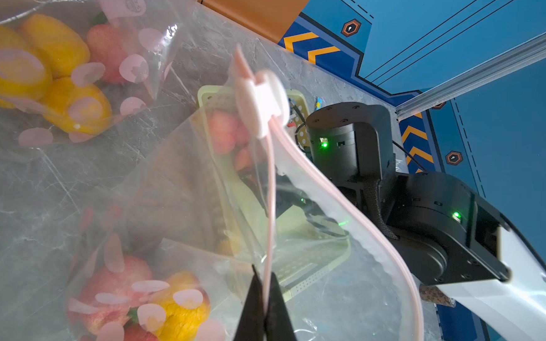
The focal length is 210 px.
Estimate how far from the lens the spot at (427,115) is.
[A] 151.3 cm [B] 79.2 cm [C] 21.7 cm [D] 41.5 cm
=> [B] 79.2 cm
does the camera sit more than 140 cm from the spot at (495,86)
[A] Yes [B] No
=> [B] No
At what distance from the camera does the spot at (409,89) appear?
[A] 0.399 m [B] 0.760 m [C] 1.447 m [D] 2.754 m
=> [B] 0.760 m
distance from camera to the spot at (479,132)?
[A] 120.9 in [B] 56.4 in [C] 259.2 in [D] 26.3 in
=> [D] 26.3 in
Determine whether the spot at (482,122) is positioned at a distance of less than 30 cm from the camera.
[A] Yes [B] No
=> [B] No
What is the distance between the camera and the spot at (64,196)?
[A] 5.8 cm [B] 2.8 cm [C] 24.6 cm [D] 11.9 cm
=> [C] 24.6 cm
